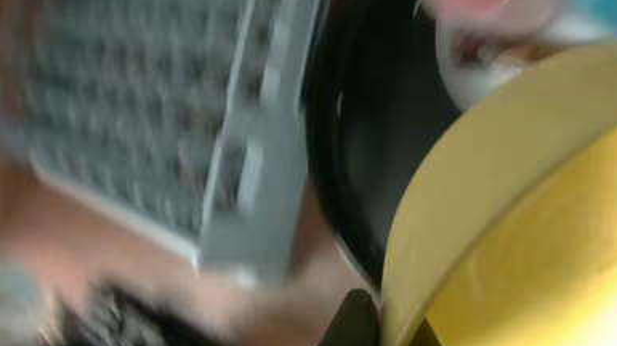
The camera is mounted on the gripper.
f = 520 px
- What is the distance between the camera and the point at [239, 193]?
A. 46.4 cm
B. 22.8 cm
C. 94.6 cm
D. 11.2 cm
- A. 46.4 cm
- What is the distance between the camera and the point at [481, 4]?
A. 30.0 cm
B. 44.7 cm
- A. 30.0 cm
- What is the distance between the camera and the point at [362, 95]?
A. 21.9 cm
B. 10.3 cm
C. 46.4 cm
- C. 46.4 cm
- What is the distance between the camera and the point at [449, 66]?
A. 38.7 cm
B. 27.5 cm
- A. 38.7 cm
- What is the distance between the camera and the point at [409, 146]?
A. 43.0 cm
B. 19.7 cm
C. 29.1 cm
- A. 43.0 cm
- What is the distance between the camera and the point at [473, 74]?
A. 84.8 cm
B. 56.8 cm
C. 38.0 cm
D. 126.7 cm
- C. 38.0 cm
